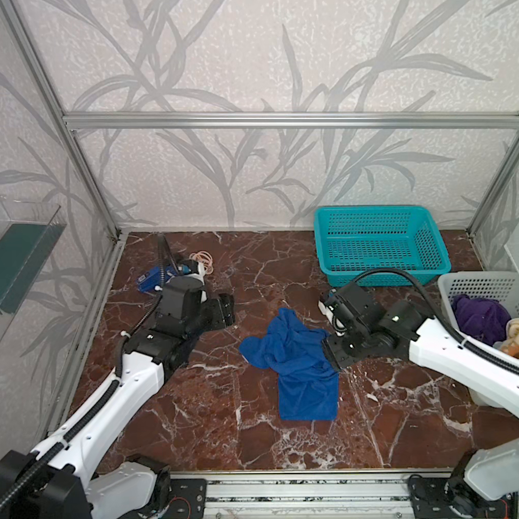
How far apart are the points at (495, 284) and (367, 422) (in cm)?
51.4
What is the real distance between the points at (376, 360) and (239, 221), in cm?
62.9
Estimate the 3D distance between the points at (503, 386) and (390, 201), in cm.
84.2
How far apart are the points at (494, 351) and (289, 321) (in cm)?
55.7
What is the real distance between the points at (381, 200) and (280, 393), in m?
0.689
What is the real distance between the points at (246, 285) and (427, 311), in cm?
63.8
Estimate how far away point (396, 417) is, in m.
0.868
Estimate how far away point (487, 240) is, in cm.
122.8
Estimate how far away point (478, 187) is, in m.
1.170
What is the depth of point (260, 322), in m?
1.031
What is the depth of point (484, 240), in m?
1.250
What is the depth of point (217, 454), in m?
0.818
